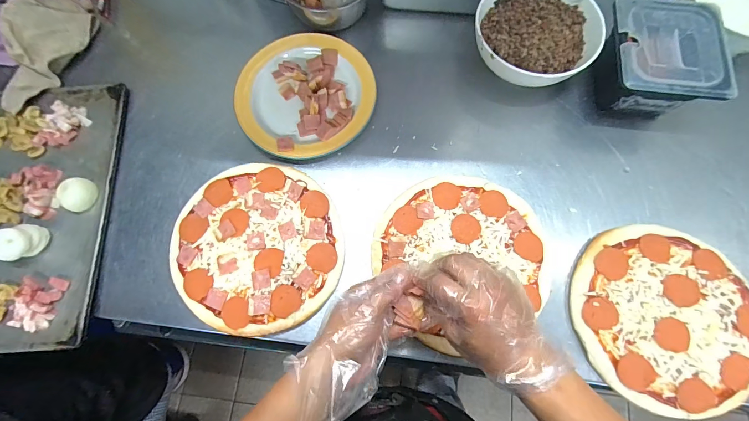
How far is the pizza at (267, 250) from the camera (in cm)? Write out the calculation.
Opposite edges: (169, 250), (344, 250)
Actual size ≈ 26.8 cm
Size in pixels = 344 − 169 = 175 px
Focal length ≈ 330 px
Depth = focal length × actual size ÷ size in pixels = 330 × 26.8 ÷ 175 = 50.5 cm
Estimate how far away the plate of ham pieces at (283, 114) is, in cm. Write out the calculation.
Opposite edges: (233, 96), (376, 96)
Actual size ≈ 25.0 cm
Size in pixels = 376 − 233 = 143 px
Depth = focal length × actual size ÷ size in pixels = 330 × 25.0 ÷ 143 = 57.7 cm
